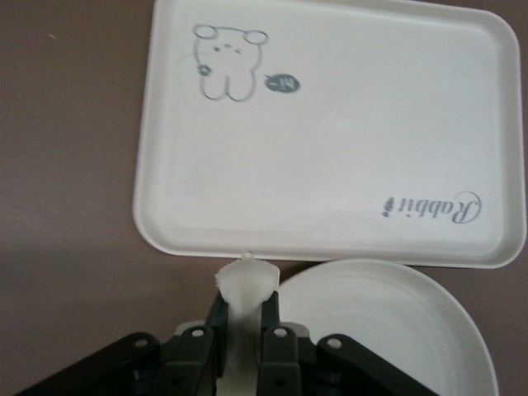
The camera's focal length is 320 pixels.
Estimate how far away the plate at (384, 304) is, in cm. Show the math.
True size ≈ 15.6 cm
Edges: (294, 276), (490, 358)
Apparent size = √((490 - 294)² + (358 - 276)²) = 212 px
Depth = focal length · true size / apparent size = 320 · 15.6 / 212 = 23.5 cm
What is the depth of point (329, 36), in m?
0.269
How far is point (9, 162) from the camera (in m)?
0.232
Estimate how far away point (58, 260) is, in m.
0.228
